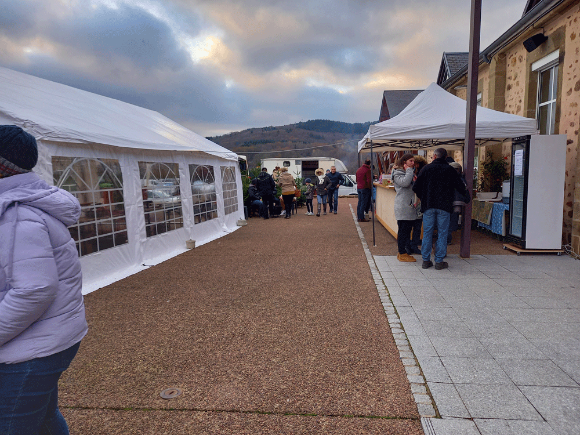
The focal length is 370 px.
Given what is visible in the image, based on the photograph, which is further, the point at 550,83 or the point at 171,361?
the point at 550,83

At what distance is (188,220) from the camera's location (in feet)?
26.5

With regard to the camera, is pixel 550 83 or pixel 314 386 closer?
pixel 314 386

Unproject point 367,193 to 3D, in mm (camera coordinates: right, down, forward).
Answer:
(2372, -737, 11273)

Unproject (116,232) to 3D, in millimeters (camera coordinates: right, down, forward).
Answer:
(-2786, 238, 5922)

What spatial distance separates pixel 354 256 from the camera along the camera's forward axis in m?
6.79

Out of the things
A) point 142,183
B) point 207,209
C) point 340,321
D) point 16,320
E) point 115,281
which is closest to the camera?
point 16,320

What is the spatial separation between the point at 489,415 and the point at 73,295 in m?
2.44

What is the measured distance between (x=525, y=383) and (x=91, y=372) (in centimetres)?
331

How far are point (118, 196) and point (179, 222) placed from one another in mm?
1936

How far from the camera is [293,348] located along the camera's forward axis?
3.28m

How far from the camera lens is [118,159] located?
19.4 feet

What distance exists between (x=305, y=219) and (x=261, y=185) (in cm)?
187

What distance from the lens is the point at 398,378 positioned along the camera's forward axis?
2.75 metres

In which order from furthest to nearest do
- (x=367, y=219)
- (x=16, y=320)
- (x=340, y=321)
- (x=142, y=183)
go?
(x=367, y=219) → (x=142, y=183) → (x=340, y=321) → (x=16, y=320)

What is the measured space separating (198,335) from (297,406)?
150 centimetres

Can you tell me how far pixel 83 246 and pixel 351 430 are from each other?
4628 mm

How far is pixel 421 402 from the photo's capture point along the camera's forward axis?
2.46 metres

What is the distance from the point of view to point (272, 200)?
42.8 ft

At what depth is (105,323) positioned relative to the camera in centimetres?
400

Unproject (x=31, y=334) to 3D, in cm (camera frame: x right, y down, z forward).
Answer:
(-98, 44, 139)

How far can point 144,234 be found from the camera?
653 centimetres
